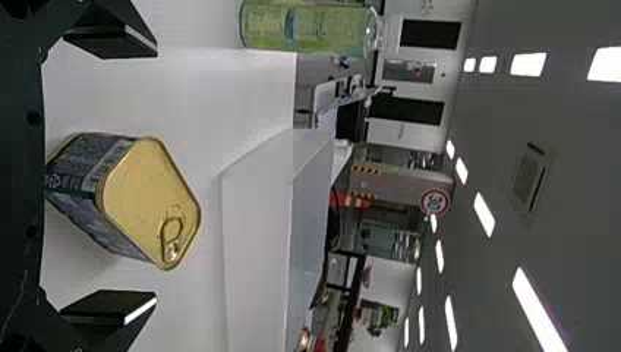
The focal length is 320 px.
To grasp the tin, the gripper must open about 2.9 inches.
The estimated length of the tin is 4.3 inches.
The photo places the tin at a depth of 6.8 inches.
